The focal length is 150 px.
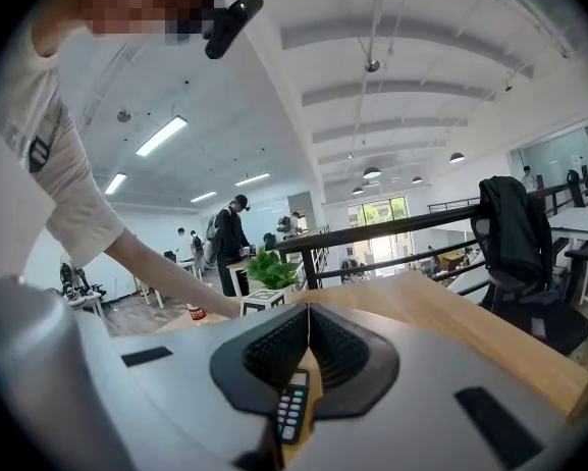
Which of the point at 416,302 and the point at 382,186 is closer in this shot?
the point at 416,302

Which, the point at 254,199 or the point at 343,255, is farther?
the point at 343,255

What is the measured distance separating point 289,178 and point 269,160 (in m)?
1.061

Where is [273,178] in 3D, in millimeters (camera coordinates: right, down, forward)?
(-838, -2261, 5953)

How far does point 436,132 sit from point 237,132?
662.8cm

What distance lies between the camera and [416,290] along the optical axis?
0.526 m

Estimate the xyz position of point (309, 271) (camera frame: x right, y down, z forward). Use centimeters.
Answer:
(9.0, 21.7, 90.5)

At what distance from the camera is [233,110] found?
8.628ft

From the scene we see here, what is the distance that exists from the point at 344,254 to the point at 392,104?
257.07 inches

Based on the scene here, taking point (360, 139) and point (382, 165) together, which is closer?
point (360, 139)

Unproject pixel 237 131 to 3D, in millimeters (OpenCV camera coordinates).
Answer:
(-1458, -2609, 3349)

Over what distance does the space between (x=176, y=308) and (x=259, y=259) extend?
3.554 meters

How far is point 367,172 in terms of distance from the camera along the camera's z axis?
380.7cm

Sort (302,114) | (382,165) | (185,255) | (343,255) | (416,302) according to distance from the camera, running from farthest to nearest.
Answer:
(343,255) → (382,165) → (185,255) → (302,114) → (416,302)

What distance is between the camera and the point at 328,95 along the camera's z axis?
2.531 meters

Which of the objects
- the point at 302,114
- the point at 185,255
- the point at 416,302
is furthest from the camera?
the point at 185,255

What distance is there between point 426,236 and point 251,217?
28.426 feet

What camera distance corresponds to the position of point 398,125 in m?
3.437

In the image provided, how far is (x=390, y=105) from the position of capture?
2770 millimetres

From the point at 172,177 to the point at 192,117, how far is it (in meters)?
3.300

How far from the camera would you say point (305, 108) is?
2911 millimetres

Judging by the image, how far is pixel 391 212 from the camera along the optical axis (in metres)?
6.646

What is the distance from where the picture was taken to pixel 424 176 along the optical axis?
18.872ft
